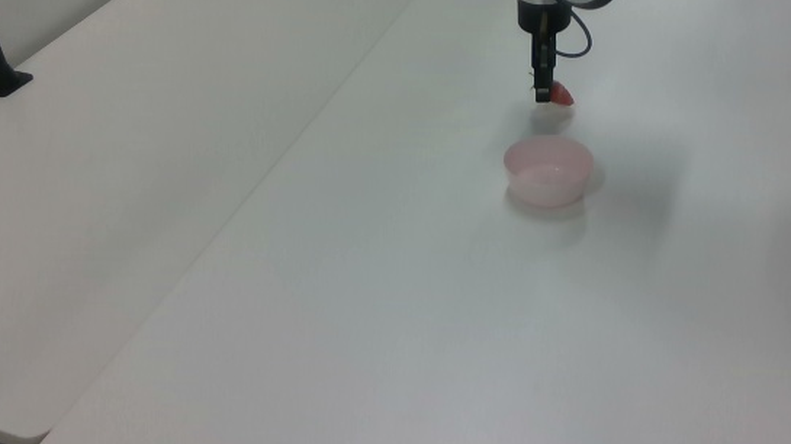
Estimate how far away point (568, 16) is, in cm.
121.0
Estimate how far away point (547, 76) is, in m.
1.232
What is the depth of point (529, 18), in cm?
120.4
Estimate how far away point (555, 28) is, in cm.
120.8
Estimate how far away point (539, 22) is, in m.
1.202
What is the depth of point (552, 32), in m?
1.211
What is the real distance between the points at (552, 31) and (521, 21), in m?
0.045
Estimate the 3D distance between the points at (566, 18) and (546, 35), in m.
0.036
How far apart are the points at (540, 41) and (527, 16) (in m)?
0.041
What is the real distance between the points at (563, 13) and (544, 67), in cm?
7.6
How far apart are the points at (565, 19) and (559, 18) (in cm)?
1.4
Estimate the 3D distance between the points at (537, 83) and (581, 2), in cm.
22.5
